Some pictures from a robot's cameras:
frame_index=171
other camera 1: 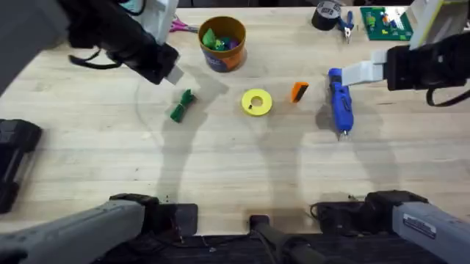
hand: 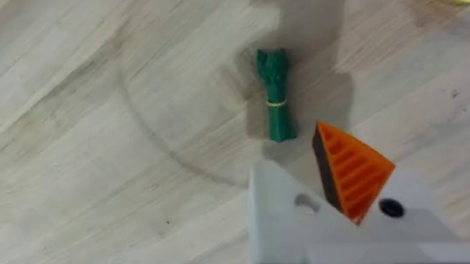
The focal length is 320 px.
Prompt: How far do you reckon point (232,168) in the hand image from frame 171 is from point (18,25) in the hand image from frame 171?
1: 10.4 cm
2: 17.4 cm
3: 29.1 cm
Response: 3

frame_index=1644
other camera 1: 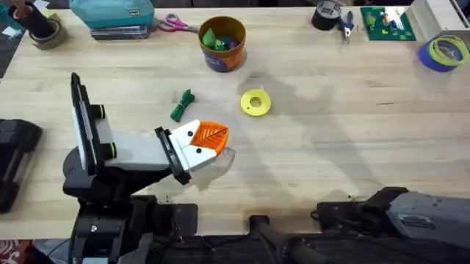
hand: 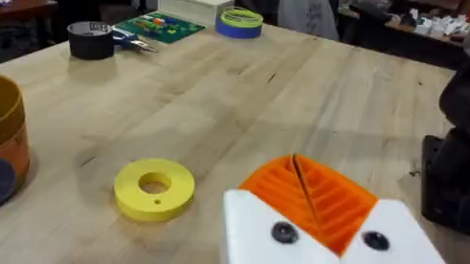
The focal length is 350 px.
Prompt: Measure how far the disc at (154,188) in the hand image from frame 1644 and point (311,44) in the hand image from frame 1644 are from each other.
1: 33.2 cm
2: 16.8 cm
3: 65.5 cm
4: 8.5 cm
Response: 3

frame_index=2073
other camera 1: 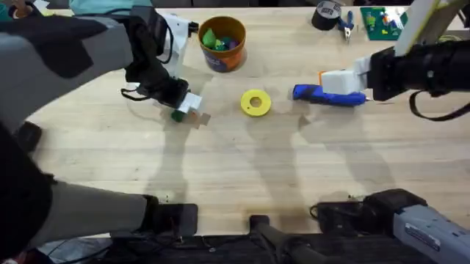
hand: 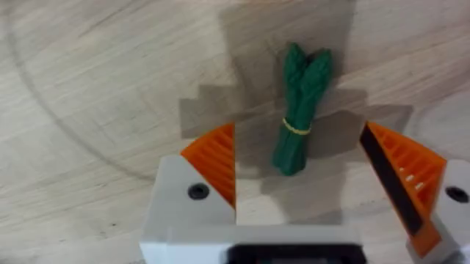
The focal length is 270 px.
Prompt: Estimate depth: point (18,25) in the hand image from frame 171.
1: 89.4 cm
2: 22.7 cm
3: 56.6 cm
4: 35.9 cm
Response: 4

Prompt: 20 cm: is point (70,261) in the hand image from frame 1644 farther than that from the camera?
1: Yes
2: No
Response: 1

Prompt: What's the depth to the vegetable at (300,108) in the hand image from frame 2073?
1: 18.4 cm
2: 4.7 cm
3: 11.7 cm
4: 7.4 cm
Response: 1

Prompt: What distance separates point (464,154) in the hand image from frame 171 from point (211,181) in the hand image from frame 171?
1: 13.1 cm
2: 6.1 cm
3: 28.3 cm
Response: 3

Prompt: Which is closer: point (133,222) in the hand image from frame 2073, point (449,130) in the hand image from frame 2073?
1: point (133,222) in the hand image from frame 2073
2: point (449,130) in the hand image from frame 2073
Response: 2

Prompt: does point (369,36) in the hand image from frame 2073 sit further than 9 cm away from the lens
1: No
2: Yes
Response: 2

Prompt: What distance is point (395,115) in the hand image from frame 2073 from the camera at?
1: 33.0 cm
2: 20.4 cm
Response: 2

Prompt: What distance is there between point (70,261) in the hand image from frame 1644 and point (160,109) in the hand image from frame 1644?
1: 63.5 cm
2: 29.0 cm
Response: 2

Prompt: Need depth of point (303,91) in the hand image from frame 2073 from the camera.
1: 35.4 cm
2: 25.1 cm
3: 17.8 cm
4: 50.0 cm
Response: 3

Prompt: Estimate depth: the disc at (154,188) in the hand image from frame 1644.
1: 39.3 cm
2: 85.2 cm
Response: 1

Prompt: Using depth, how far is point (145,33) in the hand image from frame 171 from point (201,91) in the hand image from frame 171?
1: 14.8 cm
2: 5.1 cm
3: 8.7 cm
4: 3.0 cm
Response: 3

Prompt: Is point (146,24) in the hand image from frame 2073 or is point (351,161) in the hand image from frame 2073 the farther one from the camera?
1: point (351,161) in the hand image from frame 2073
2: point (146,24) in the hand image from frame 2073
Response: 1

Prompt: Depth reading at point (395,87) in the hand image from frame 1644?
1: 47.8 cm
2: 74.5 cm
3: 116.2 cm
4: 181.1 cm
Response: 2

